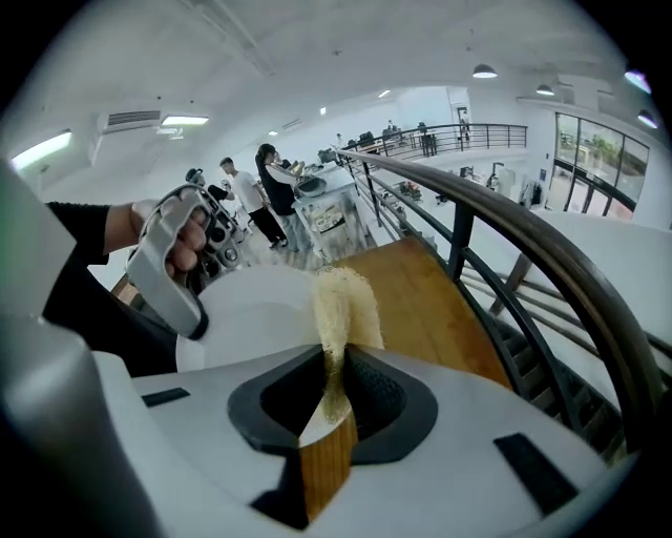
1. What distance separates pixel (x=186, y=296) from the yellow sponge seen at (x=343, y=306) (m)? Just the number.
0.109
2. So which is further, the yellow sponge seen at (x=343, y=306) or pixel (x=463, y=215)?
pixel (x=463, y=215)
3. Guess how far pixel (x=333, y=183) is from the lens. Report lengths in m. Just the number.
1.909
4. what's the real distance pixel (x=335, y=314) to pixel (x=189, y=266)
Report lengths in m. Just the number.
0.118
